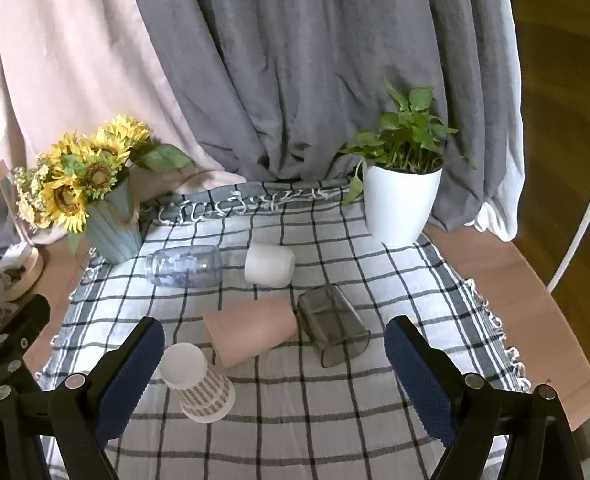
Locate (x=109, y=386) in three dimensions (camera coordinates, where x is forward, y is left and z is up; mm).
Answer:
(65, 53, -43)

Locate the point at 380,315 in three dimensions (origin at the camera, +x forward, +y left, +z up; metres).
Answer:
(0.400, -0.123, -0.107)

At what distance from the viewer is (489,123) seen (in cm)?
40.2

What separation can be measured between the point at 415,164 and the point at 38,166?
625mm

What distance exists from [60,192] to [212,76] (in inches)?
12.56

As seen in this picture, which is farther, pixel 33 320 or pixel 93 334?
pixel 93 334

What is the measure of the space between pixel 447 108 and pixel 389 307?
1.203 feet

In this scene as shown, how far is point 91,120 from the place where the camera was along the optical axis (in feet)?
1.54

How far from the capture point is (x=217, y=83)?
1.482 feet

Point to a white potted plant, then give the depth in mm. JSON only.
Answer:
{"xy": [402, 196], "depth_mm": 436}

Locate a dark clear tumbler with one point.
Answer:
[332,329]

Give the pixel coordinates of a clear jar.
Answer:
[185,266]

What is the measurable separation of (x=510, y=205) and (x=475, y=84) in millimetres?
255

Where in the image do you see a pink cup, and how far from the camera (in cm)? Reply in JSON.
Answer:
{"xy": [250, 329], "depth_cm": 33.0}

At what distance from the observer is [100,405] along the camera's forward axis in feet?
0.19

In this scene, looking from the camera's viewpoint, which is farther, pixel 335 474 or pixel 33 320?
pixel 335 474

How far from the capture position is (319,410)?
0.980ft

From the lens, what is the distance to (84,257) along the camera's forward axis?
1.798 ft

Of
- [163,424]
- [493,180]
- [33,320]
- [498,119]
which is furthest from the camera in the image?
[493,180]

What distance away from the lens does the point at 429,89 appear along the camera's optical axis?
416 millimetres

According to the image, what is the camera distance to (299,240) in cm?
54.1

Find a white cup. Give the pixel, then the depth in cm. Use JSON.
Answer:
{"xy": [269, 263], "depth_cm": 42.5}
